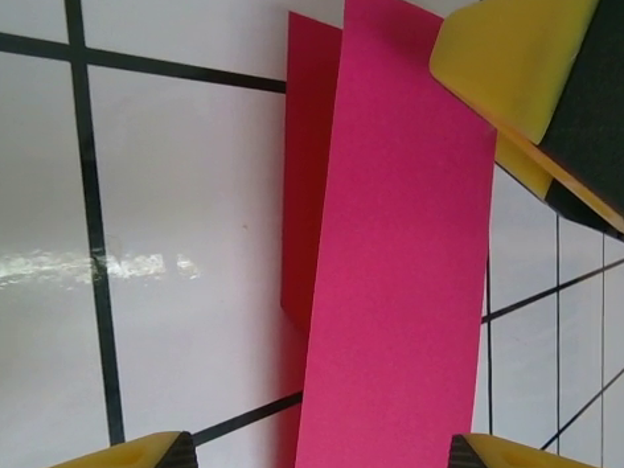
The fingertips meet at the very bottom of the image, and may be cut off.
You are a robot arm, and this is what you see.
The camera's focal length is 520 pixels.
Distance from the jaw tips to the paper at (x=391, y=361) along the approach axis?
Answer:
Measured along the approach axis, the fingertips are short of the paper at (x=391, y=361) by 0.077 meters.
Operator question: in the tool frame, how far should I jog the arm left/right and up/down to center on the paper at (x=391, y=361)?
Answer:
Aligning the claw with the paper at (x=391, y=361) in the end effector's frame takes 0.024 meters to the right and 0.036 meters down.
